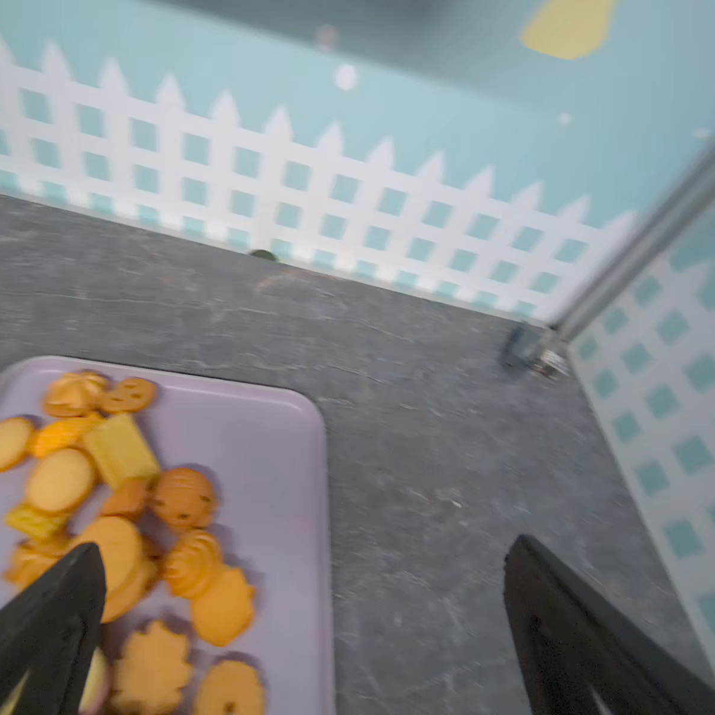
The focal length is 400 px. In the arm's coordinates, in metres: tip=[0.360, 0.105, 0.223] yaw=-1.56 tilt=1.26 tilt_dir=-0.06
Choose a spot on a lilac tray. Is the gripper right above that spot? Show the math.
Lilac tray: pixel (238, 430)
Spot straight below the gripper: (226, 694)
Error right in the picture ≈ -0.011 m, ignoring height (the point only appears right of the landing spot because of the viewpoint)
Error up in the picture ≈ 0.169 m
Picture right, in the arm's axes = (cos(yaw), sin(yaw)) = (cos(-1.56), sin(-1.56)) = (0.011, -1.000)
Picture up, in the arm's axes = (-sin(yaw), cos(yaw)) = (1.000, 0.011)
Move = error right × picture right + error up × picture up = -0.011 × (0.011, -1.000) + 0.169 × (1.000, 0.011) = (0.169, 0.013) m
Goal = tip + move = (0.360, 0.105) + (0.169, 0.013) = (0.529, 0.118) m
Length of the move = √(0.169² + 0.013²) = 0.169 m
Lined up (within 0.02 m)? 0.169 ≥ 0.02, so no
